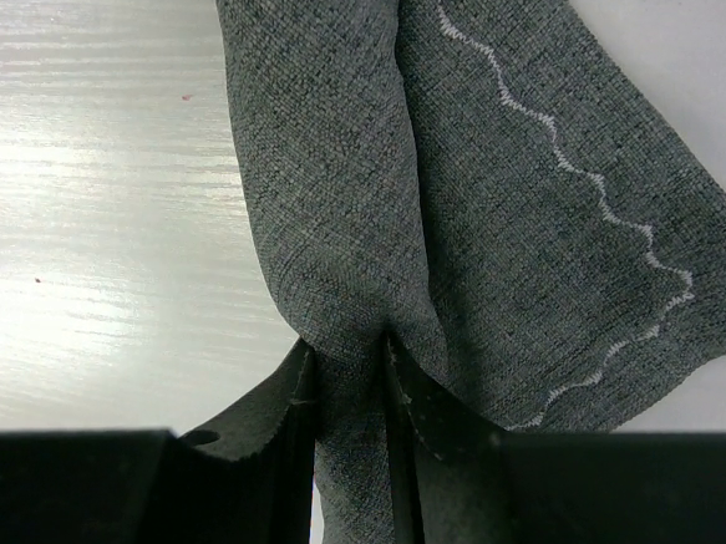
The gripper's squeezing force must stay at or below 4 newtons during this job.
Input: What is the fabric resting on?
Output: A whitish, faintly streaked surface
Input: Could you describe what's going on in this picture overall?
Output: A dark grey cloth with a pale wavy stitched line lies on a whitish surface with faint streaks. The black jaws of a gripper reach in from the bottom of the view, on either side of a bunched part of the cloth.
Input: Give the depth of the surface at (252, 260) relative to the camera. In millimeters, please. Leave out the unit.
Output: 156
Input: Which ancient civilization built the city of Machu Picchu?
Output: The Inca
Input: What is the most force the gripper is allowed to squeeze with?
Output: It may squeeze with at most 4 newtons.
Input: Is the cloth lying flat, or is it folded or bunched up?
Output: It is partly folded over and bunched up near the gripper.
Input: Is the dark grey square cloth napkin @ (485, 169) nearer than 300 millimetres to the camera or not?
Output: Yes.
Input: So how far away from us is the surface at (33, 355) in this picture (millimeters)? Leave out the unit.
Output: 192
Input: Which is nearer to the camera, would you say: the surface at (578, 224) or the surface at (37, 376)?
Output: surface at (578, 224)
